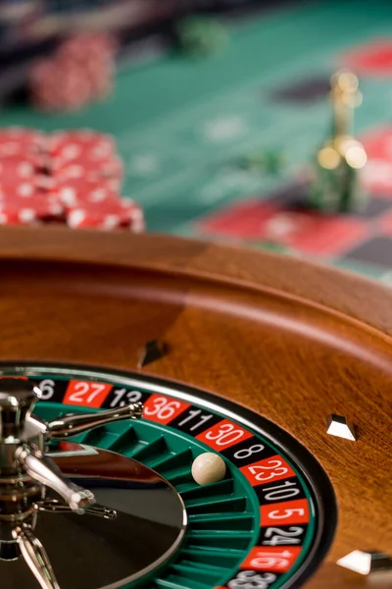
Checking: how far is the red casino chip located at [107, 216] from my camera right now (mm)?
Roughly 805 mm
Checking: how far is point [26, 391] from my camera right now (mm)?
Roughly 563 mm
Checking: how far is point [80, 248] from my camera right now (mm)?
Roughly 656 mm
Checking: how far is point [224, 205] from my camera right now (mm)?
Roughly 1146 mm
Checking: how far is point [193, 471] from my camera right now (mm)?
Roughly 588 mm
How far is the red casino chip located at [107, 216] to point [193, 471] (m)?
Roughly 0.247 m
